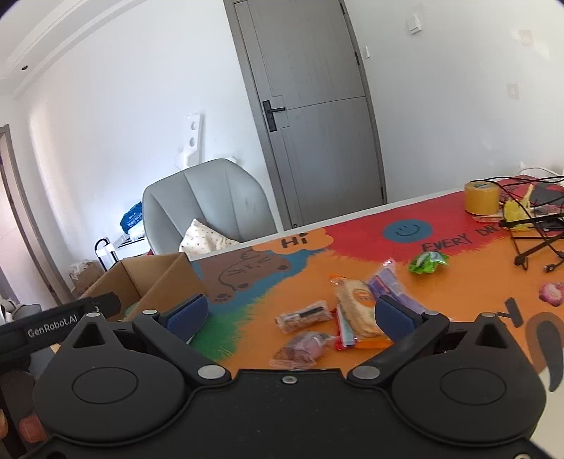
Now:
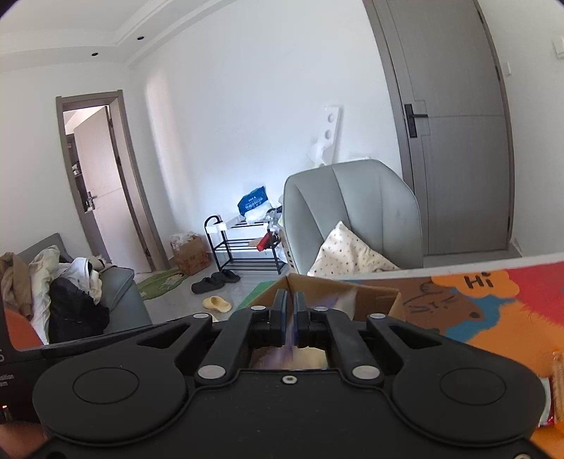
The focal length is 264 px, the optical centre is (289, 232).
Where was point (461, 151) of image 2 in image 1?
[323, 136]
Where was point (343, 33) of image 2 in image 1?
[204, 42]
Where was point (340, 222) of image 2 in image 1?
[194, 220]
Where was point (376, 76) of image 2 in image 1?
[235, 79]
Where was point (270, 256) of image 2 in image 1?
hidden
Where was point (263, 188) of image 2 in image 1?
[140, 203]
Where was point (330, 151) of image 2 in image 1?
[195, 157]
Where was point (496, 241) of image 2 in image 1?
hidden
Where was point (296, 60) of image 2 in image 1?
[161, 74]
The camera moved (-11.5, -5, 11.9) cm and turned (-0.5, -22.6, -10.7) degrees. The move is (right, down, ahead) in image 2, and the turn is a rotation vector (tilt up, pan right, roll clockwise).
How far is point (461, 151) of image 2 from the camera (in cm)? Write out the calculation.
In image 1: (323, 136)
Lens distortion: too large to triangulate
Depth by eye ≈ 141.3 cm
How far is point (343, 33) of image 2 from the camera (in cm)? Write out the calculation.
In image 1: (204, 42)
Lens distortion: too large to triangulate
Depth by eye ≈ 137.9 cm
